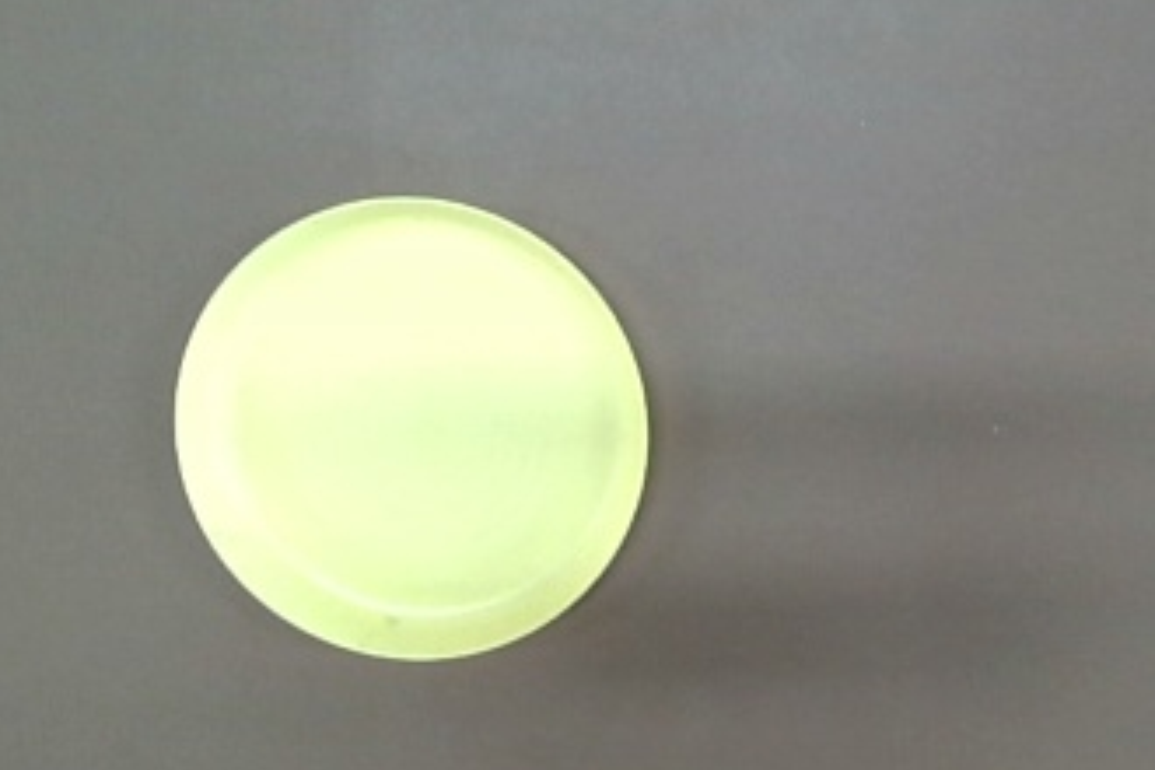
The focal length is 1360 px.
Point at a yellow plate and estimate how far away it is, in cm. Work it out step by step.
Location: (414, 428)
Edges: (176, 428), (645, 428)
Size in the image = 645 - 176 = 469 px
Actual size: about 18.7 cm
Distance = focal length * actual size / size in the image = 1360 * 18.7 / 469 = 54.2 cm
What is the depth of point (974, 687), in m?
0.572
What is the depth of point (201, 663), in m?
0.568
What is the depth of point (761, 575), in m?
0.563
